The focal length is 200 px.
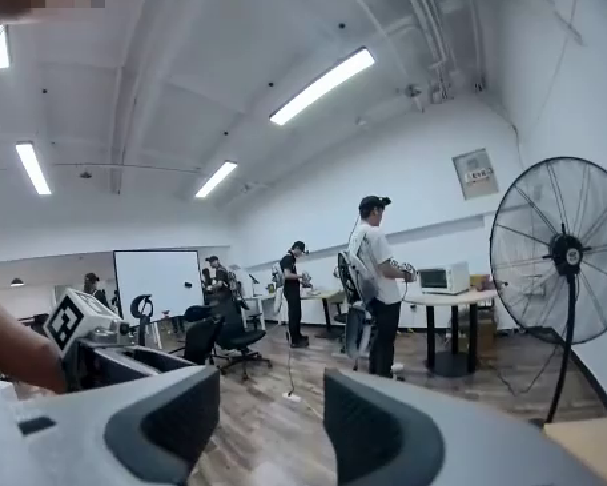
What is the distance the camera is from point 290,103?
1988mm

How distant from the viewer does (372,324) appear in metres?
1.529

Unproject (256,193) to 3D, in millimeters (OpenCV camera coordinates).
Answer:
(-1141, -1236, 4868)

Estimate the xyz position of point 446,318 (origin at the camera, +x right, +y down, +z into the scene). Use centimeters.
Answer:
(205.5, 98.8, 246.8)

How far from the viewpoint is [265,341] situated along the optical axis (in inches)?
133.20

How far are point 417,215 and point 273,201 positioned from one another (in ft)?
9.535

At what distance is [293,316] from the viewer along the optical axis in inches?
119.92

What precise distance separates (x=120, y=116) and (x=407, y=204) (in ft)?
13.829

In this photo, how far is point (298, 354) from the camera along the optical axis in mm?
2628

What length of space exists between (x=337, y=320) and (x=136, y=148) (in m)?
4.214

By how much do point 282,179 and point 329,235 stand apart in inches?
65.12

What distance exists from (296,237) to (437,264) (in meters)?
2.559

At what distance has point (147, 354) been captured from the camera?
0.711 ft

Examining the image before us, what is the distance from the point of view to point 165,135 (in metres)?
2.604

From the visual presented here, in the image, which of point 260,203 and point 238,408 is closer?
point 238,408

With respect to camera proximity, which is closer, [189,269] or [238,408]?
[238,408]

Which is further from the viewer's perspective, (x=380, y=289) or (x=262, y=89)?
(x=262, y=89)

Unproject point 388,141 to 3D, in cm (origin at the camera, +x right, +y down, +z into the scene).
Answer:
(131.7, -156.8, 296.4)

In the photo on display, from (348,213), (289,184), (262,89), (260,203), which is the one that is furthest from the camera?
(260,203)

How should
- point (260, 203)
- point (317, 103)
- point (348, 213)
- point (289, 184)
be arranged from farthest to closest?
point (260, 203) → point (289, 184) → point (348, 213) → point (317, 103)

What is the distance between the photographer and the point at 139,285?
180.7cm

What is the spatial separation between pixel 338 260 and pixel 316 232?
83.01 inches

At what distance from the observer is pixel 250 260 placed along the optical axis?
199.63 inches
